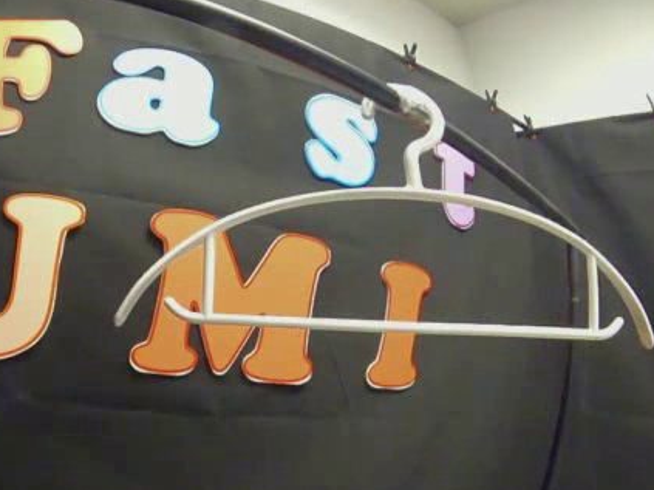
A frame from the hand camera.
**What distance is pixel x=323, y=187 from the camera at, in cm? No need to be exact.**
106

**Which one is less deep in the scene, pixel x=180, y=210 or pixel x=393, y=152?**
pixel x=180, y=210

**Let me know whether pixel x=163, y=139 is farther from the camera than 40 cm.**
Yep

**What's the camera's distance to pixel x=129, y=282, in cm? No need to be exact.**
79

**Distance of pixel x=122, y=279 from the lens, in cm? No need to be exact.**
78

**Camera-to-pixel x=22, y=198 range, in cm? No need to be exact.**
69

